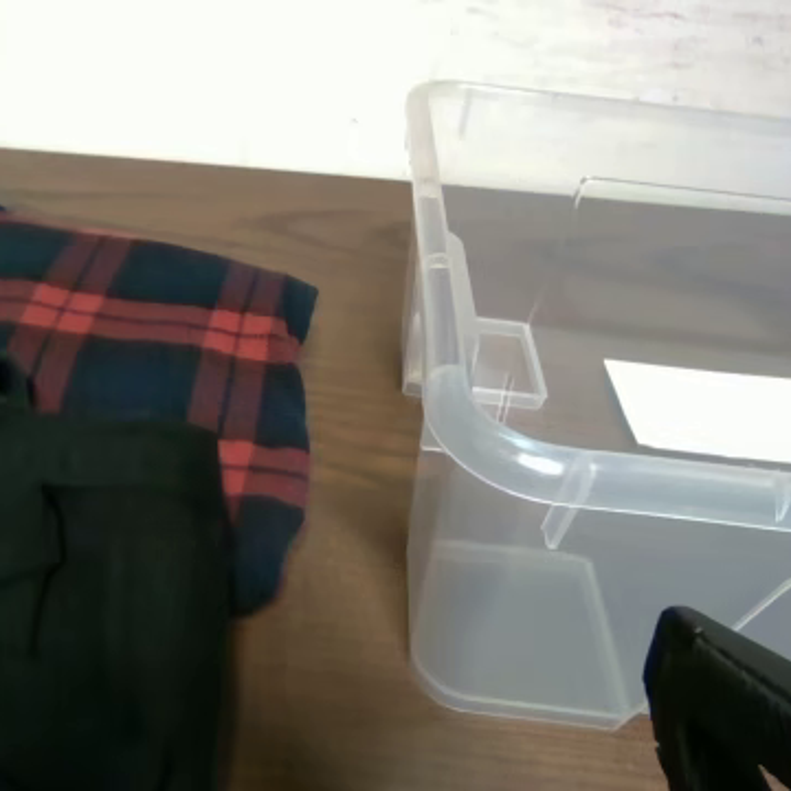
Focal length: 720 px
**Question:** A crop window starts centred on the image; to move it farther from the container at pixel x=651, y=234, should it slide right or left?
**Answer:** left

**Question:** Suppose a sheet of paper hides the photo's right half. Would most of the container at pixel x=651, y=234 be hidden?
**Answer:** yes

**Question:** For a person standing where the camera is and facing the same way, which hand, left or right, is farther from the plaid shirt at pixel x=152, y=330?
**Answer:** right

